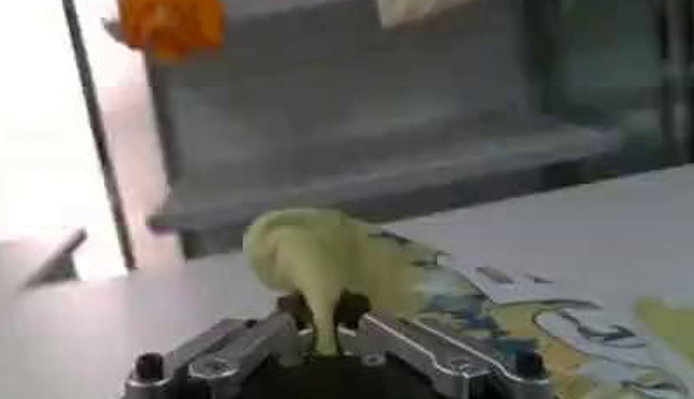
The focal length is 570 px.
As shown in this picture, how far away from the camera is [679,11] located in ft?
3.121

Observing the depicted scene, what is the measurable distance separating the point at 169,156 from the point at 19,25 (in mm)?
606

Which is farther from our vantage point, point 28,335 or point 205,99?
point 205,99

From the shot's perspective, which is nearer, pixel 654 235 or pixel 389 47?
pixel 654 235

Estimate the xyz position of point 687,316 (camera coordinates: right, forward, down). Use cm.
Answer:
(20.7, 38.2, 7.1)

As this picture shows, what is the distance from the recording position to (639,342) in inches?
14.15

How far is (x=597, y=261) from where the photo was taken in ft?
1.531

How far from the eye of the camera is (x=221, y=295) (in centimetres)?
46.8

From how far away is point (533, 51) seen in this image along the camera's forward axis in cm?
137.7

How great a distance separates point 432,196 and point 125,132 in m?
0.786

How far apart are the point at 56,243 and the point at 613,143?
3.207 feet

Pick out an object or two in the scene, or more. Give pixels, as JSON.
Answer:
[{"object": "green cloth", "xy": [311, 280]}]

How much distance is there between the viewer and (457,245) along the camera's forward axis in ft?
1.718

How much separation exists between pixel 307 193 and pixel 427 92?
525 mm

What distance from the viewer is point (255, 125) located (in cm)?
138.3

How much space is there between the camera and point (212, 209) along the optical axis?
102.5 centimetres

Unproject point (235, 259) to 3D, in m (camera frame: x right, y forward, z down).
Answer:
(-0.107, 0.539, 0.056)

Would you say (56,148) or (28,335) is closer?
(28,335)
